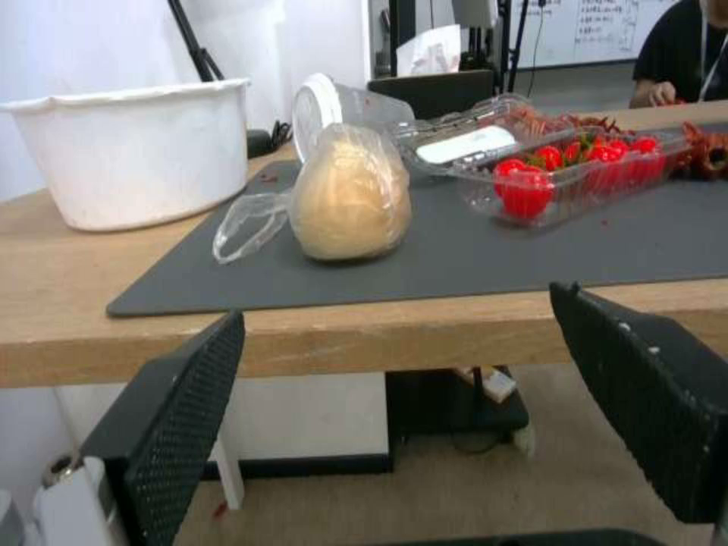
**distance pixel [274, 346] and pixel [214, 252]
(in millimetres)**
95

**Which is more close to camera, pixel [295, 243] or pixel [578, 391]?**
pixel [295, 243]

**Please tell me whether pixel [111, 361] or pixel [214, 252] is farther from the camera.**
pixel [214, 252]

